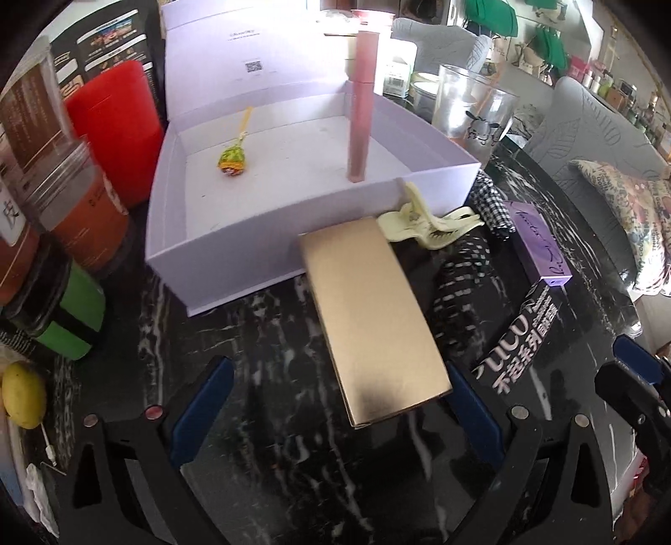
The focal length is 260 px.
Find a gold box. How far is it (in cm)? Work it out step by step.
Position in the image: (373, 319)
Opposite edges: (324, 333), (418, 304)
Size in pixels = √((418 − 324)² + (333 − 304)²) = 98 px
Physical size ≈ 4.4 cm
Distance = focal length × physical size ÷ size in pixels = 260 × 4.4 ÷ 98 = 11.7 cm
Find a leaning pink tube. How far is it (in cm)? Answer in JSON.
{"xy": [362, 109], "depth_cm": 15.4}
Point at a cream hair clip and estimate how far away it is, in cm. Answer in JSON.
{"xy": [424, 222], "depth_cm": 14.6}
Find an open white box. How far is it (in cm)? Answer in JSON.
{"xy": [235, 247], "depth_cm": 12.4}
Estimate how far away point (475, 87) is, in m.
0.15
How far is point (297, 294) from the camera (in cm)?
15.9
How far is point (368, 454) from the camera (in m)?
0.11
